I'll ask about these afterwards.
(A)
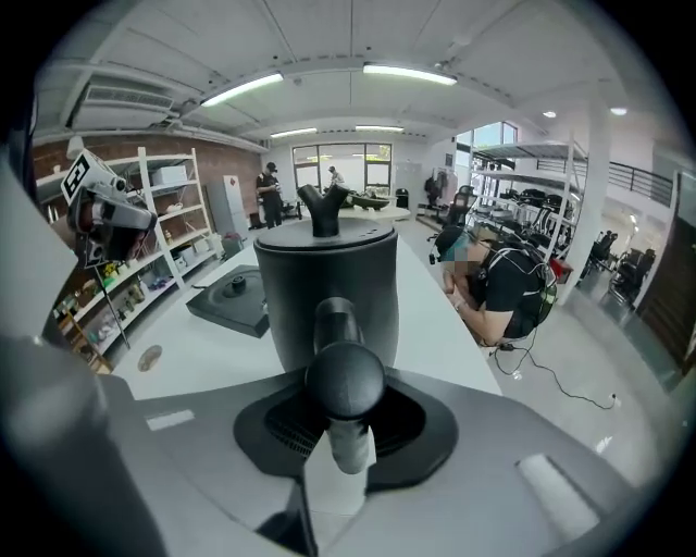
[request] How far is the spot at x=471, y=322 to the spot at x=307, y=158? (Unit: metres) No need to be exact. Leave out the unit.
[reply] 5.9
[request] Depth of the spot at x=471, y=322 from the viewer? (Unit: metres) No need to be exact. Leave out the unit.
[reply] 0.7
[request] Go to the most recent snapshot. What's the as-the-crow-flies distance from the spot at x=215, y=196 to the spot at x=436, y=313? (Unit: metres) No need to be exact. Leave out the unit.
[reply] 4.3
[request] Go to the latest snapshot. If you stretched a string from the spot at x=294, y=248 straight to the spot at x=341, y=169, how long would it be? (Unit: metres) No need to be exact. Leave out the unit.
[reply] 5.9
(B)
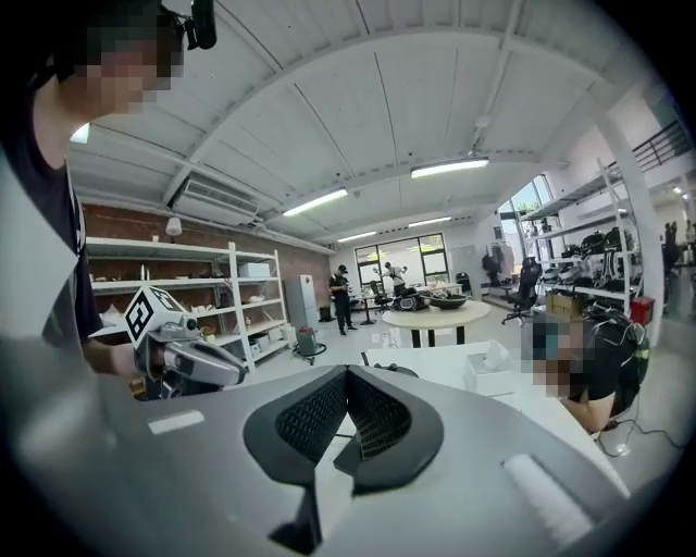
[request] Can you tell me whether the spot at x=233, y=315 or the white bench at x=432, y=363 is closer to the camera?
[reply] white bench at x=432, y=363
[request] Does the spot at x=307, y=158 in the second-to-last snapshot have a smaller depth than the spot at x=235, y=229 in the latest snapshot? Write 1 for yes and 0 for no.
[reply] 0
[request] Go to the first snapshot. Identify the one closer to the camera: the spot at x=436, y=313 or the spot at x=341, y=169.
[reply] spot at x=436, y=313
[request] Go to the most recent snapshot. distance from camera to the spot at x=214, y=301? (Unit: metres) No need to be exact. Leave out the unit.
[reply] 2.3
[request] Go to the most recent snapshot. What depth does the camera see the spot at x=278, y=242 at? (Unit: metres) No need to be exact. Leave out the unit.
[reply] 4.0
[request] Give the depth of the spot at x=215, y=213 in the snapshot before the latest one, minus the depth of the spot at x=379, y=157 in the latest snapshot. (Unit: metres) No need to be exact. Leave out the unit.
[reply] 0.9
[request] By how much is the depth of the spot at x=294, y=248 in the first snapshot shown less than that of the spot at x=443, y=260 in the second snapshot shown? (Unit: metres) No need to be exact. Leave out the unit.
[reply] 4.8
